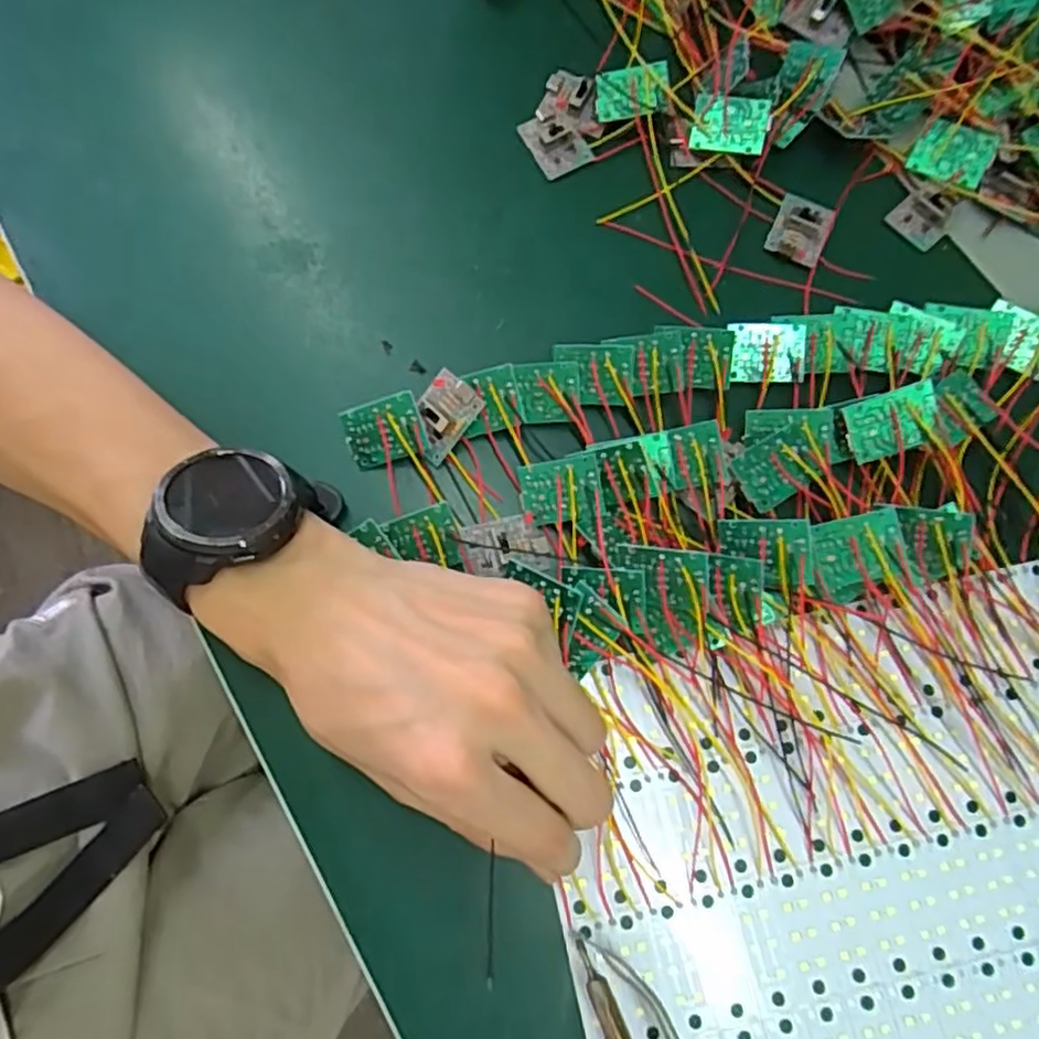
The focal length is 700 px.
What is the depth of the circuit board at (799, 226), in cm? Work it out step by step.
Edge pixels: (812, 202), (788, 259)
True span ≈ 3.1 cm
Span in the image = √((812 - 788)² + (259 - 202)²) = 62 px
Distance from the camera = focal length · true span / span in the image = 700 · 3.1 / 62 = 35.0 cm
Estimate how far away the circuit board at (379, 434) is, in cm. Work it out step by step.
Edge pixels: (346, 444), (419, 419)
True span ≈ 3.4 cm
Span in the image = √((419 - 346)² + (444 - 419)²) = 77 px
Distance from the camera = focal length · true span / span in the image = 700 · 3.4 / 77 = 30.9 cm
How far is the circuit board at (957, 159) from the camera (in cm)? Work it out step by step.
Edge pixels: (913, 143), (990, 166)
True span ≈ 4.0 cm
Span in the image = √((990 - 913)² + (166 - 143)²) = 80 px
Distance from the camera = focal length · true span / span in the image = 700 · 4.0 / 80 = 35.0 cm
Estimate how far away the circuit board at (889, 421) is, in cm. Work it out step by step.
Edge pixels: (845, 437), (938, 409)
True span ≈ 4.1 cm
Span in the image = √((938 - 845)² + (437 - 409)²) = 97 px
Distance from the camera = focal length · true span / span in the image = 700 · 4.1 / 97 = 29.6 cm
